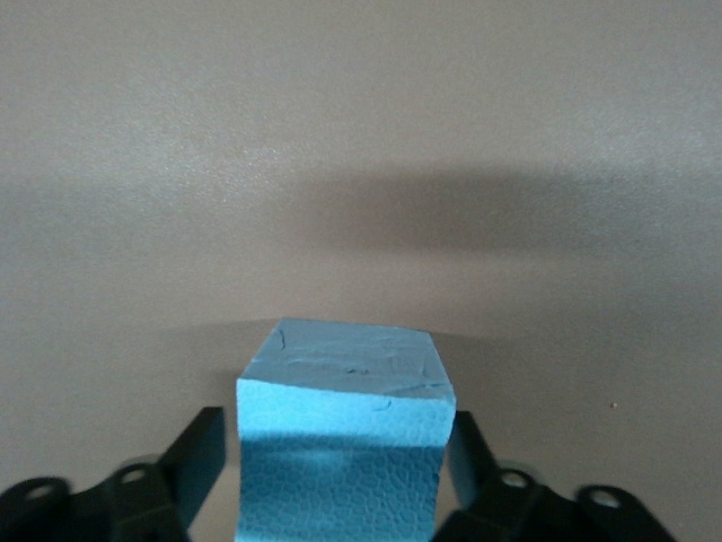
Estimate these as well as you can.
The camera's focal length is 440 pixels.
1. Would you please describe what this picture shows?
A blue block with a textured front sits between two black gripper fingers, against a plain greyish-beige surface.
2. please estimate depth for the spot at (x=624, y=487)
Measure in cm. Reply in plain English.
It's 18.1 cm away.
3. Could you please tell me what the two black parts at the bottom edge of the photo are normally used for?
They are normally used for gripping and holding objects.
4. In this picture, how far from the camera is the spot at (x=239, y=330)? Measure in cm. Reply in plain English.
I'd say 16.9 cm.
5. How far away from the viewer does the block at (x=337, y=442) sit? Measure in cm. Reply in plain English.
The depth is 11.5 cm.
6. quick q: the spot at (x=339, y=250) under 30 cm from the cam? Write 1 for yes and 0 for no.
1
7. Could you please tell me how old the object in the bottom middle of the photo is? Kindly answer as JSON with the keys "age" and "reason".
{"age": null, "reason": "The object's age cannot be told from the photo."}
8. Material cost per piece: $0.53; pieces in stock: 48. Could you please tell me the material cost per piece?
The material cost per piece is $0.53.
